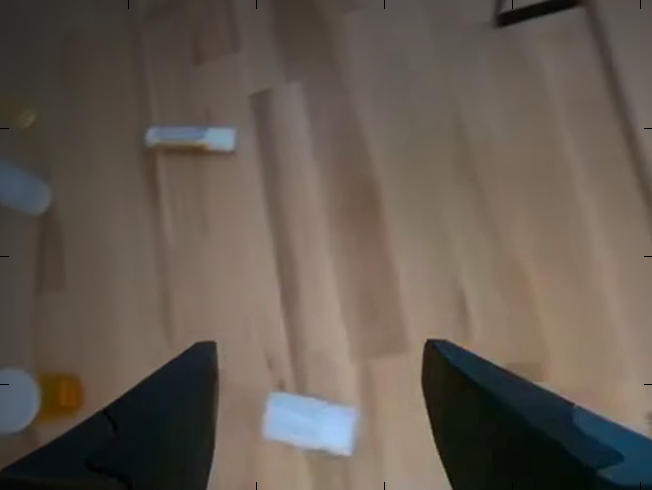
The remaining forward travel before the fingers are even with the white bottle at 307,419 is 208 millimeters.
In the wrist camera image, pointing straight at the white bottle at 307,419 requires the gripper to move down.
